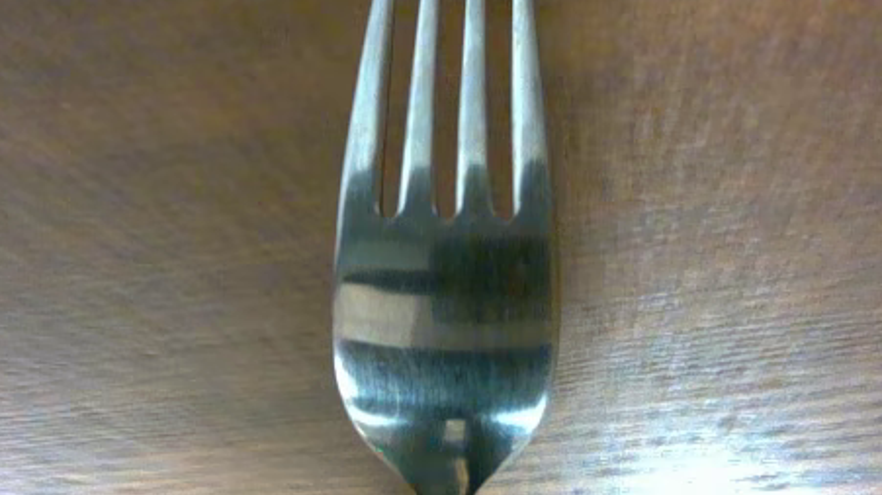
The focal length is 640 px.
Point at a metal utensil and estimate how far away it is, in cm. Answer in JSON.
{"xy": [442, 282], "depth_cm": 8.3}
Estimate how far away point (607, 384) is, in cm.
9.7
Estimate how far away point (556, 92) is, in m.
0.087
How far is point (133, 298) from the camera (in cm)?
10.2
